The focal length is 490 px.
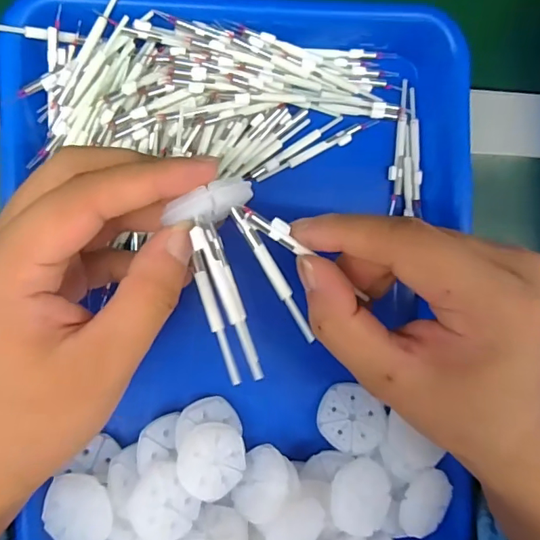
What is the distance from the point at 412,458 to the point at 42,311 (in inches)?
8.46

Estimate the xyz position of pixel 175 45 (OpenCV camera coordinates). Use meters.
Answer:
(-0.050, -0.119, 0.251)

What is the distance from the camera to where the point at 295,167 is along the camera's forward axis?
28.4 centimetres

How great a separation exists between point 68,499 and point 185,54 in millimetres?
238

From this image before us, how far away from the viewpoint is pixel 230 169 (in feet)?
0.89

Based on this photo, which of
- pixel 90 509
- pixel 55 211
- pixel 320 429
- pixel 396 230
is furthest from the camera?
pixel 320 429

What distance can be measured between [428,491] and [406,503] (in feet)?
0.05

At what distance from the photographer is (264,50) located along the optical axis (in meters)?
0.26

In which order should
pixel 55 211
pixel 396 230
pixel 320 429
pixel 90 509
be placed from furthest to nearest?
pixel 320 429 → pixel 90 509 → pixel 396 230 → pixel 55 211

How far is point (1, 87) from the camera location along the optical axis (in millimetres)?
229

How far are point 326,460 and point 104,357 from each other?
16.3 centimetres

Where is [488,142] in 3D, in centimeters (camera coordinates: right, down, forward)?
(15.6, -9.2, 35.8)

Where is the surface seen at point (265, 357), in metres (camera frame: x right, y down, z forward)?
(-0.003, 0.051, 0.291)

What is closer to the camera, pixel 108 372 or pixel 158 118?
pixel 108 372

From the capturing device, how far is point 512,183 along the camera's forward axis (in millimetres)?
351

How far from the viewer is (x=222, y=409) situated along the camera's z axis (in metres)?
0.28

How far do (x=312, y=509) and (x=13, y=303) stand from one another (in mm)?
189

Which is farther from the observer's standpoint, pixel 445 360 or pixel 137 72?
pixel 137 72

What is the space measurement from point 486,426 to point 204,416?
141 millimetres

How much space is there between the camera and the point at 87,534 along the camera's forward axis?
0.803 feet

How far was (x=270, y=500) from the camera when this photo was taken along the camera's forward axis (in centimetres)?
26.2

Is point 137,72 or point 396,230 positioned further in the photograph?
point 137,72

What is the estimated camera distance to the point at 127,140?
24.6 cm
